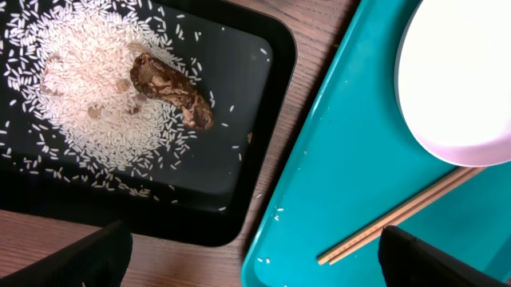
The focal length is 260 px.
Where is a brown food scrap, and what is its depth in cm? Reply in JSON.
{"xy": [158, 80], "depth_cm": 18.8}
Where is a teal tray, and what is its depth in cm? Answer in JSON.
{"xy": [359, 167], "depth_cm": 25.2}
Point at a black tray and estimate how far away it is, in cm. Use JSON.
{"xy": [213, 182], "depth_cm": 24.3}
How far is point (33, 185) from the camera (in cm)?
22.4
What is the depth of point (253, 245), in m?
0.255
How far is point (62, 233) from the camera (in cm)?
24.5
